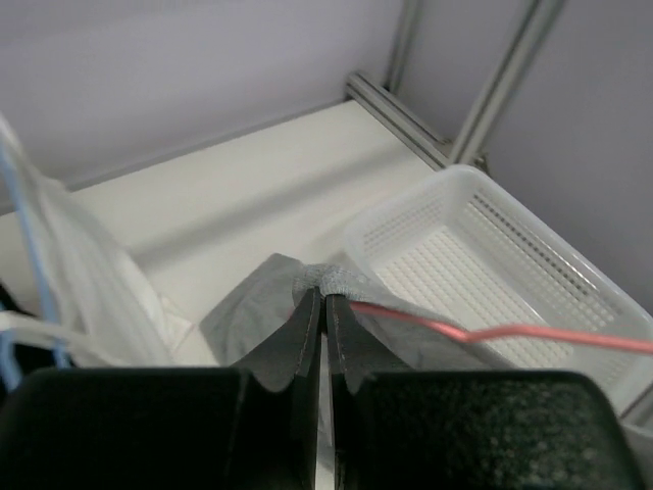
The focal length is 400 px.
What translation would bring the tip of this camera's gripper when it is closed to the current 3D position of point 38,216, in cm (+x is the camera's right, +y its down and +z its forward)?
(-24.0, -4.6, 18.0)

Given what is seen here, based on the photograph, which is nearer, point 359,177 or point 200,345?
point 200,345

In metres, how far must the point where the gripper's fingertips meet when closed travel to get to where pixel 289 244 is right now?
0.476

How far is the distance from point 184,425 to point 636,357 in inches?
22.87

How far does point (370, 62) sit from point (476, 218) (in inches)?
17.14

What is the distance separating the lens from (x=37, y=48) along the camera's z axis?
500 millimetres

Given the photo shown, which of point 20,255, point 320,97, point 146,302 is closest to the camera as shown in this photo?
point 146,302

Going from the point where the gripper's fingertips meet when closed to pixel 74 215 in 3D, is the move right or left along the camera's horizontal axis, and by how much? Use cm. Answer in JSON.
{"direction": "left", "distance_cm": 25.4}

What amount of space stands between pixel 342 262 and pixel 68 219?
361 millimetres

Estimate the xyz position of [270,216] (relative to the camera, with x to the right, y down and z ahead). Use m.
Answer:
(-0.094, -0.055, 0.647)

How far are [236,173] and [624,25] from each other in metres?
0.591

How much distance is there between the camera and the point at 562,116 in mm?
620

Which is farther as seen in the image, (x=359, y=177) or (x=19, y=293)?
(x=359, y=177)

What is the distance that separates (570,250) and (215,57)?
1.982ft

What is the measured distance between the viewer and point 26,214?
317mm

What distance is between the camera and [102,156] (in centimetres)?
65.6

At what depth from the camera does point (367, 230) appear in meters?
0.544

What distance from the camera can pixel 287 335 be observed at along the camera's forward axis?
98 mm

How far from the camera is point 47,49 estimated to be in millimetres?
507

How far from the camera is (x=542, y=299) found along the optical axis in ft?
1.896

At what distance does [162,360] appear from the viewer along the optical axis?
18.59 inches

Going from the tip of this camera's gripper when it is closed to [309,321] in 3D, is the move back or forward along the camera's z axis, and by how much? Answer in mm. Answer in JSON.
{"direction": "back", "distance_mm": 41}

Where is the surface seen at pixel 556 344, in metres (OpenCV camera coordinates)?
(0.326, 0.133, 0.568)

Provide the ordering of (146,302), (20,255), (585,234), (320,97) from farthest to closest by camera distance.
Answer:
(320,97), (585,234), (20,255), (146,302)

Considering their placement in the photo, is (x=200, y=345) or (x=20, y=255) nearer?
(x=200, y=345)

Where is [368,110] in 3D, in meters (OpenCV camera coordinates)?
(0.082, -0.289, 0.823)

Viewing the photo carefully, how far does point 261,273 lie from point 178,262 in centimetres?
12.3
